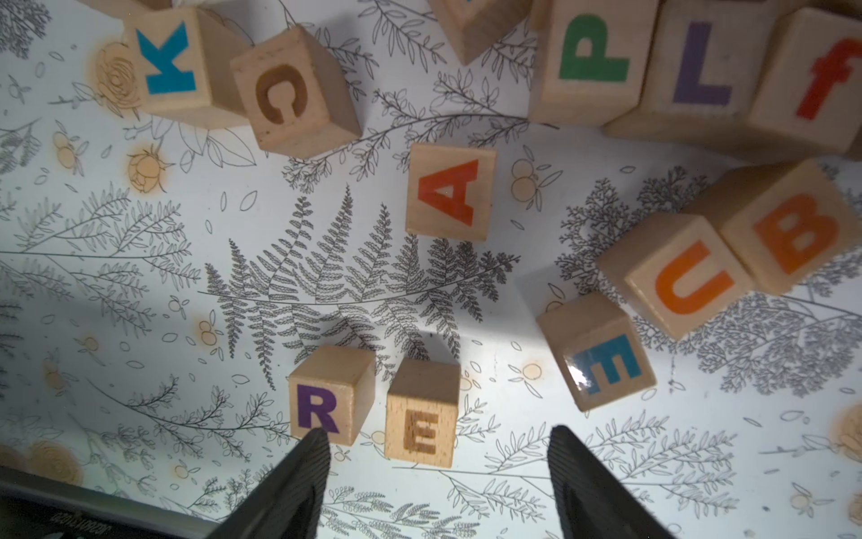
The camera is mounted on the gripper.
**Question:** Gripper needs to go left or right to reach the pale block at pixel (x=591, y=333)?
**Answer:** right

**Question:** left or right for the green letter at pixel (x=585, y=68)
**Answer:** right

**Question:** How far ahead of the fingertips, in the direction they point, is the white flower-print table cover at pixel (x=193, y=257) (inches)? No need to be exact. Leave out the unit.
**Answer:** 3

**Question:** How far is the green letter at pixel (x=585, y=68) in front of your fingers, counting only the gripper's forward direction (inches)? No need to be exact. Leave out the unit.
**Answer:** 2

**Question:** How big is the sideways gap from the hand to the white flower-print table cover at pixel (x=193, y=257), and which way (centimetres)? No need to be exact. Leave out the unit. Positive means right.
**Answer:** -13

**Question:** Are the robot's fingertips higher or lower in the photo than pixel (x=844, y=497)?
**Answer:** higher

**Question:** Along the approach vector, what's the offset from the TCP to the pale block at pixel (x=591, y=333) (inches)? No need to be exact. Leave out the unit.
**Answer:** 1

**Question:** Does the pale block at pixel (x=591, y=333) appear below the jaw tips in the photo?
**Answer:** no

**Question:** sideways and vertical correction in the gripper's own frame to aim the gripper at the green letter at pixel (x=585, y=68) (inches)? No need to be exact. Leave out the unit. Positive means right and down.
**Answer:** 2, -4

